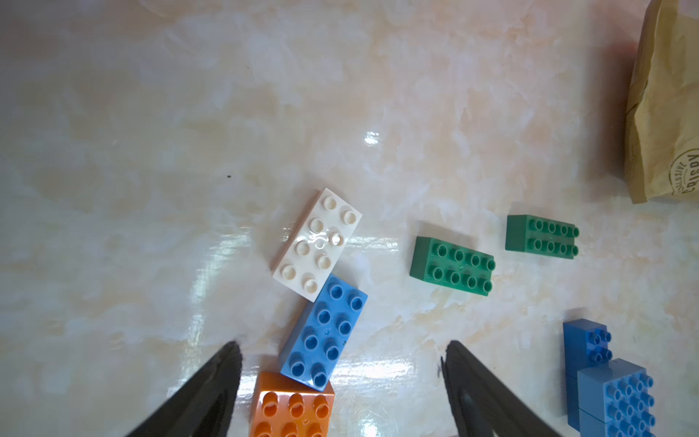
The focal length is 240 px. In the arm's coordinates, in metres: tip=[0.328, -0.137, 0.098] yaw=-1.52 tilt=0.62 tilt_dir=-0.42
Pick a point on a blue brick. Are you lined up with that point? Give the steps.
Blue brick: pixel (324, 333)
Going straight down, the gripper lands at: (314, 305)
Error right in the picture ≈ 0.007 m
Error up in the picture ≈ -0.017 m
Picture right, in the arm's axes = (cos(yaw), sin(yaw)) = (cos(-1.52), sin(-1.52)) = (0.051, -0.999)
Picture up, in the arm's axes = (-sin(yaw), cos(yaw)) = (0.999, 0.051)
Move = error right × picture right + error up × picture up = 0.007 × (0.051, -0.999) + (-0.017) × (0.999, 0.051) = (-0.017, -0.008) m
Goal = tip + move = (0.328, -0.137) + (-0.017, -0.008) = (0.311, -0.145) m
Distance to move = √((-0.017)² + (-0.008)²) = 0.019 m
Lined up (within 0.02 m)? 0.019 < 0.02, so yes
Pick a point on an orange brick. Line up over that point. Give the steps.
Orange brick: pixel (293, 407)
Going straight down, the gripper lands at: (314, 305)
Error right in the picture ≈ -0.013 m
Error up in the picture ≈ -0.054 m
Picture right, in the arm's axes = (cos(yaw), sin(yaw)) = (cos(-1.52), sin(-1.52)) = (0.051, -0.999)
Picture up, in the arm's axes = (-sin(yaw), cos(yaw)) = (0.999, 0.051)
Move = error right × picture right + error up × picture up = -0.013 × (0.051, -0.999) + (-0.054) × (0.999, 0.051) = (-0.055, 0.010) m
Goal = tip + move = (0.328, -0.137) + (-0.055, 0.010) = (0.273, -0.127) m
Distance to move = √((-0.055)² + 0.010²) = 0.056 m
Lined up to begin with (within 0.02 m)? 0.056 ≥ 0.02, so no
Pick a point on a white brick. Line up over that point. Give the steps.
White brick: pixel (318, 243)
Going straight down, the gripper lands at: (314, 305)
Error right in the picture ≈ 0.002 m
Error up in the picture ≈ 0.037 m
Picture right, in the arm's axes = (cos(yaw), sin(yaw)) = (cos(-1.52), sin(-1.52)) = (0.051, -0.999)
Picture up, in the arm's axes = (-sin(yaw), cos(yaw)) = (0.999, 0.051)
Move = error right × picture right + error up × picture up = 0.002 × (0.051, -0.999) + 0.037 × (0.999, 0.051) = (0.037, 0.000) m
Goal = tip + move = (0.328, -0.137) + (0.037, 0.000) = (0.365, -0.137) m
Distance to move = √(0.037² + 0.000²) = 0.037 m
Lined up to begin with (within 0.02 m)? 0.037 ≥ 0.02, so no
